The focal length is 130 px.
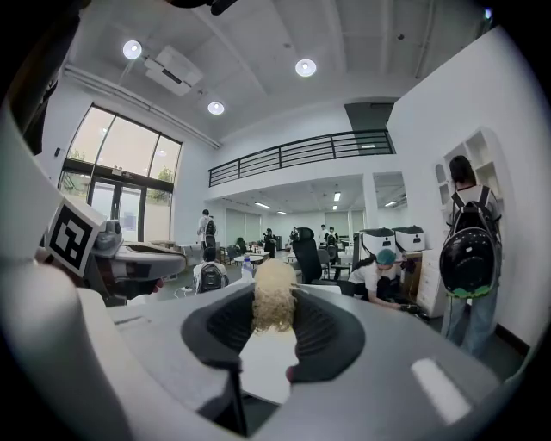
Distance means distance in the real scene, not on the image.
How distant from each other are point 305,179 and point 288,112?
8.596 ft

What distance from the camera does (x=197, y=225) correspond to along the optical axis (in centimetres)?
421.1

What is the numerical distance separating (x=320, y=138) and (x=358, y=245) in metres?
2.897

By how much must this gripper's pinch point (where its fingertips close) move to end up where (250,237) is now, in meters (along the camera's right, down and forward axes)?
(-1.345, 0.866, 6.569)

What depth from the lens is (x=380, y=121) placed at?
330.8 cm

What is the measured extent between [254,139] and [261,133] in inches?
13.18

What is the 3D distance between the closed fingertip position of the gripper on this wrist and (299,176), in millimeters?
3299

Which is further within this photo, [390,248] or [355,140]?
[355,140]

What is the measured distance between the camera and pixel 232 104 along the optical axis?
336.9 cm

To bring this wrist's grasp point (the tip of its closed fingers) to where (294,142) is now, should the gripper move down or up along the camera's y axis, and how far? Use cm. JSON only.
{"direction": "up", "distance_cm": 225.0}

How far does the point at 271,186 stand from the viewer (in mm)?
3459

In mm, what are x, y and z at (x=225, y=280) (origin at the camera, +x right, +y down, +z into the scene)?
(-669, 786, 1527)

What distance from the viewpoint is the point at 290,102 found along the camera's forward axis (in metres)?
3.247

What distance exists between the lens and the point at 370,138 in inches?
103.41

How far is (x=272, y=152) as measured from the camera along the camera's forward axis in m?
3.690

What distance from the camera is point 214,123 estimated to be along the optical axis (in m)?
4.077

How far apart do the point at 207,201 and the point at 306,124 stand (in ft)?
14.371

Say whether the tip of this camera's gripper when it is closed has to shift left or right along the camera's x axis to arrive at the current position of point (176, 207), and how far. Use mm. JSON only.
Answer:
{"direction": "left", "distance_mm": 3193}

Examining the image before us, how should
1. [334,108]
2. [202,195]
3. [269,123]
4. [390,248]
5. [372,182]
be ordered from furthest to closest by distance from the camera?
1. [202,195]
2. [269,123]
3. [334,108]
4. [372,182]
5. [390,248]

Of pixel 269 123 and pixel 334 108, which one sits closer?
pixel 334 108

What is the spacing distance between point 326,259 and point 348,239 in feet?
16.135

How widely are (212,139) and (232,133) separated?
2.637ft

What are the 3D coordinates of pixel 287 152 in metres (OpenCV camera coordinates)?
(0.323, -1.959, 3.490)

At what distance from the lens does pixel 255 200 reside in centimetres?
553.4

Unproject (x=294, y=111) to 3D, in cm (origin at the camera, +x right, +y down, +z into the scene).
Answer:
(59.0, -353.6, 349.1)

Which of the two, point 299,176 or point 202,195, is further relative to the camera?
point 202,195

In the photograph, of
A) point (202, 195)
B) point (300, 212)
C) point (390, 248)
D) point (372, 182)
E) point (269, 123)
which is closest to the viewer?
point (390, 248)
